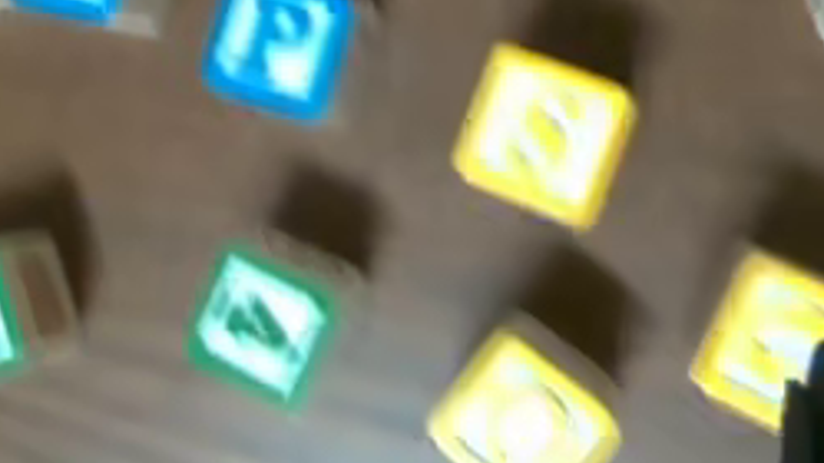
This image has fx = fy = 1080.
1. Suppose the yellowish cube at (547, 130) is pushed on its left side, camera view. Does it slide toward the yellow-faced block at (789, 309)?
Yes
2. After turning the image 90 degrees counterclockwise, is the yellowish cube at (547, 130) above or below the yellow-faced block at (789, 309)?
Below
